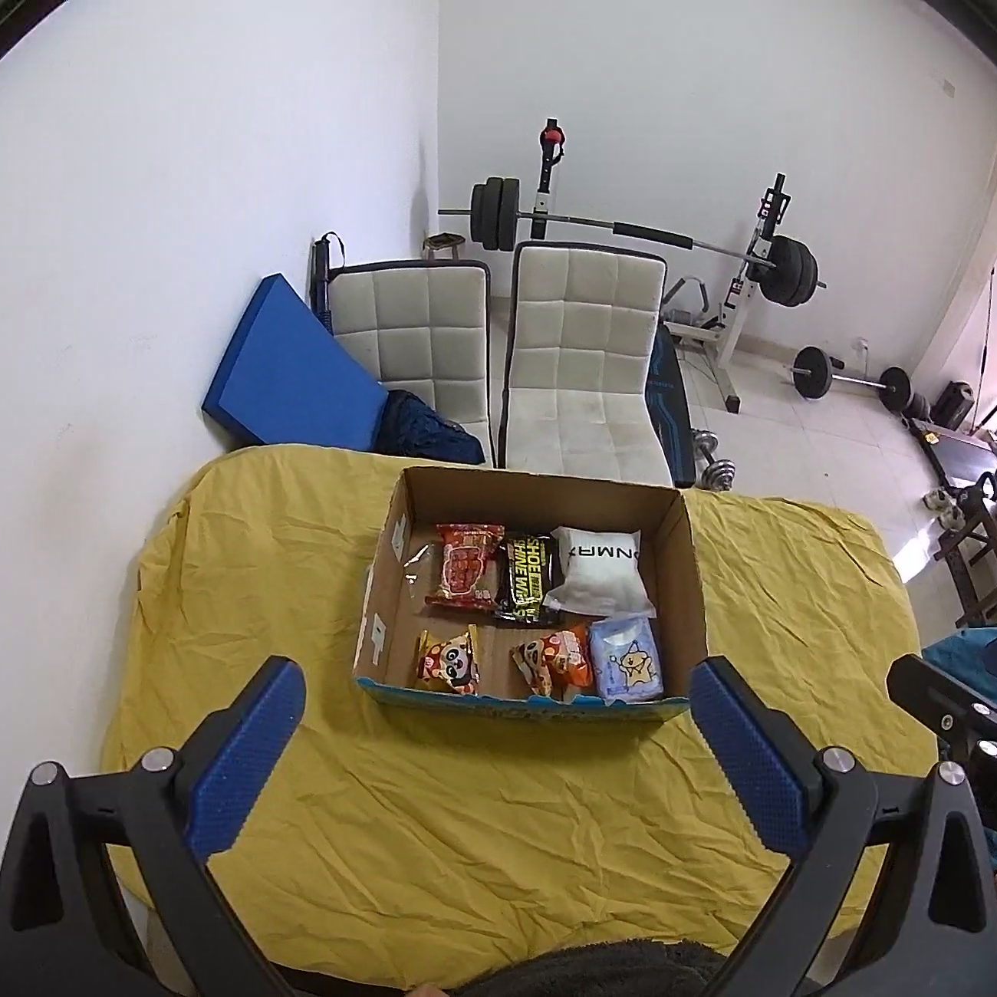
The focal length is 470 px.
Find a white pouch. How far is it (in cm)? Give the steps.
Position in the image: (598, 570)
Opposite edges: (599, 617), (604, 532)
Size in pixels = sqrt((604 - 599)**2 + (617 - 532)**2) = 85 px
True size ~ 9.5 cm
Depth = focal length * true size / size in pixels = 470 * 9.5 / 85 = 52.5 cm
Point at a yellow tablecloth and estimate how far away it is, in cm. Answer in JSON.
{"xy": [491, 805], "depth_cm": 39.8}
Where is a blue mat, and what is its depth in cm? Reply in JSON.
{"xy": [291, 369], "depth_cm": 73.9}
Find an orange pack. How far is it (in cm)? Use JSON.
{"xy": [557, 660], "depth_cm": 44.7}
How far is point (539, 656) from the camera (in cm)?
45.3
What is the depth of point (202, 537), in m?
0.529
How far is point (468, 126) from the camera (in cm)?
145.2
